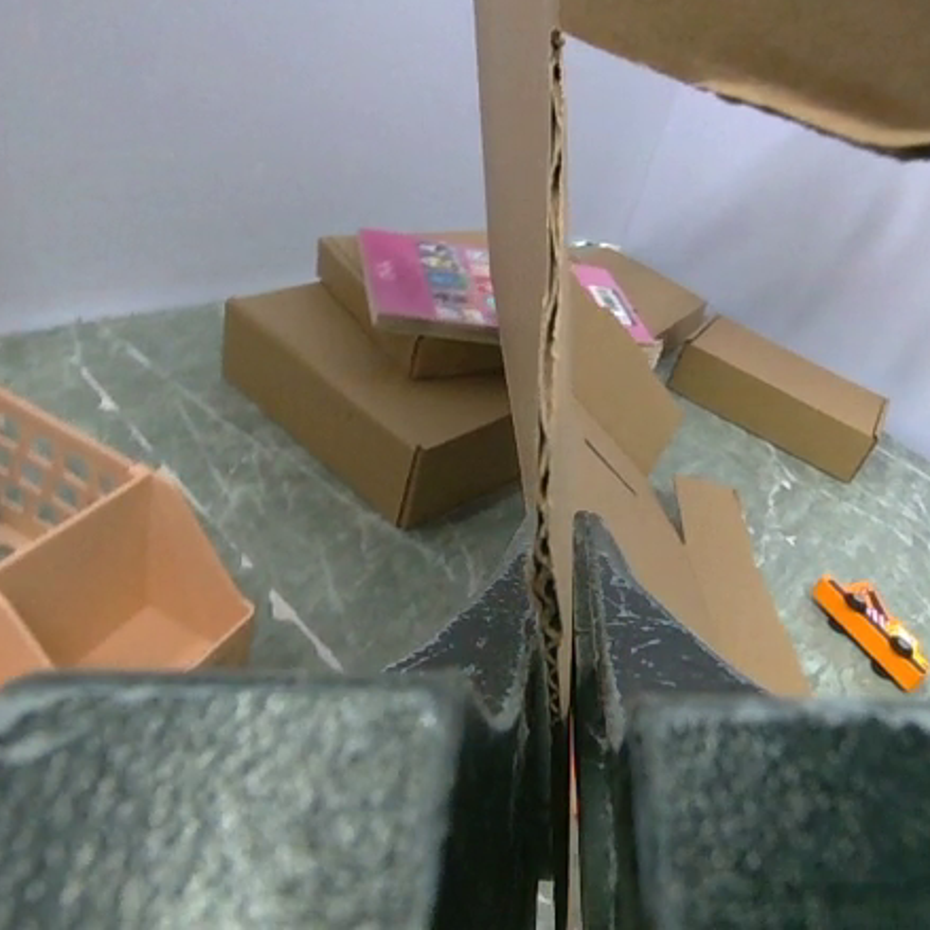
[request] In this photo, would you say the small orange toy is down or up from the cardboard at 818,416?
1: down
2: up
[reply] 1: down
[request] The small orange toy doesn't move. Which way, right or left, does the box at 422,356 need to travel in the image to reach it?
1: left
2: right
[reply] 2: right
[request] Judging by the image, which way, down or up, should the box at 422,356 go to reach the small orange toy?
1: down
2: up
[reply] 1: down
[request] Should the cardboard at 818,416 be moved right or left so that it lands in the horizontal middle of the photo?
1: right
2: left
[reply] 2: left
